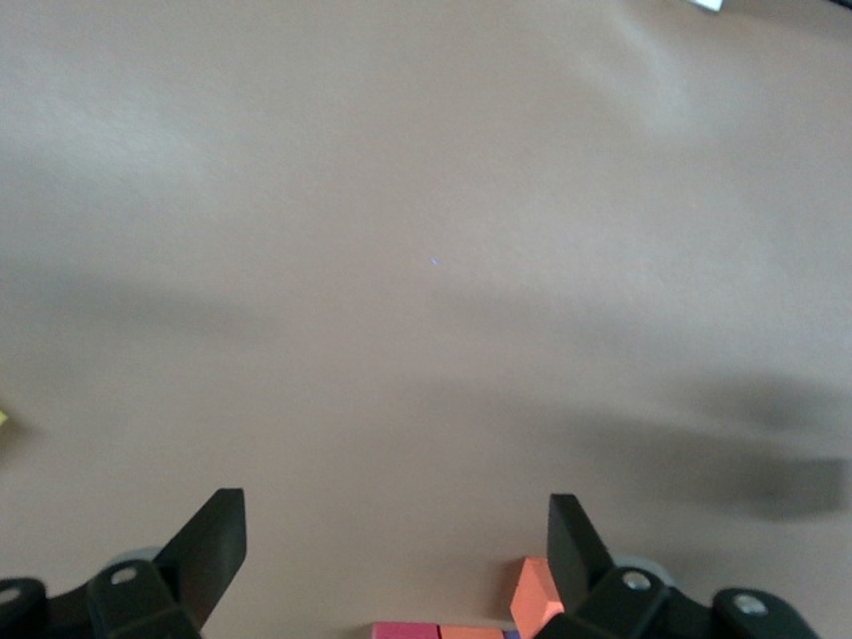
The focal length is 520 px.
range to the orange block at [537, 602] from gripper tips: 35.2 centimeters
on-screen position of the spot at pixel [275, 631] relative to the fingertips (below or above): below
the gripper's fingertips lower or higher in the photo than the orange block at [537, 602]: higher
